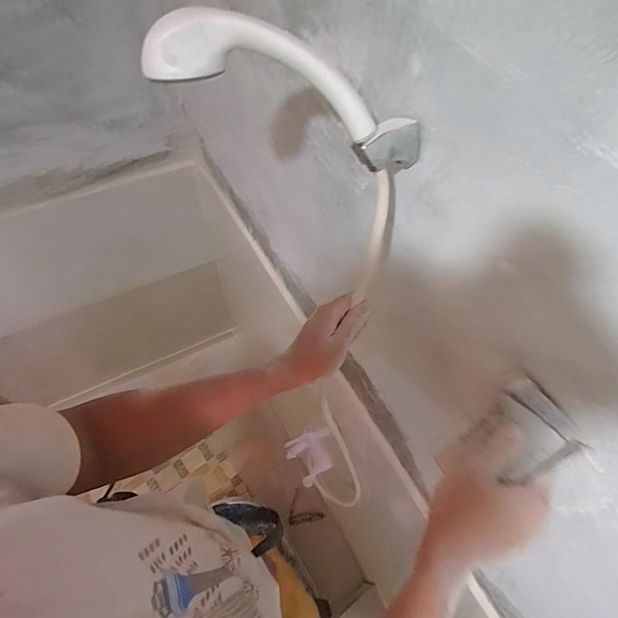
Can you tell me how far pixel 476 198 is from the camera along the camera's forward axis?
34.1 centimetres

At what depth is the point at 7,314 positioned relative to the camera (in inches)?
48.27

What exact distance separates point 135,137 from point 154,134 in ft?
0.15

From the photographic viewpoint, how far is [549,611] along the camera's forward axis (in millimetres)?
496

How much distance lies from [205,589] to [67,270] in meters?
1.16

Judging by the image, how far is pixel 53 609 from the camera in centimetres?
20.8

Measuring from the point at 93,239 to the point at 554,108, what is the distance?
1238 mm

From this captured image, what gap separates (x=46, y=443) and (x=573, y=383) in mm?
438

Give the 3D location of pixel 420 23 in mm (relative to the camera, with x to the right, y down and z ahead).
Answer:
(87, -224, 314)

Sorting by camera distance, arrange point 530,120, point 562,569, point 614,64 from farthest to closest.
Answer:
point 562,569 > point 530,120 > point 614,64

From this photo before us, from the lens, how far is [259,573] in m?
0.48

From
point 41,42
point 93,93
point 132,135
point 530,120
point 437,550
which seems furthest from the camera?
point 132,135

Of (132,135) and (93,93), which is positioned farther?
(132,135)

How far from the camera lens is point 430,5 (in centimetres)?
30.1

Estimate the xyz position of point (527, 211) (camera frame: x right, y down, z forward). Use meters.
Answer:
(0.165, -0.074, 0.304)

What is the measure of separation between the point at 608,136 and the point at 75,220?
1231mm

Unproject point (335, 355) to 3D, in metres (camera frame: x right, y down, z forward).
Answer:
(0.031, 0.054, 0.464)

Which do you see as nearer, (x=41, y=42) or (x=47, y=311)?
(x=41, y=42)

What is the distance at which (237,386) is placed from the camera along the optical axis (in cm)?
46.1

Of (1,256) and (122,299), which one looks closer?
(1,256)

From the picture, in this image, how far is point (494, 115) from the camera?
292mm

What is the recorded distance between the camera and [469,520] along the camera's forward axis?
34.6 cm

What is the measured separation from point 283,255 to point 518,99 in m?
0.63
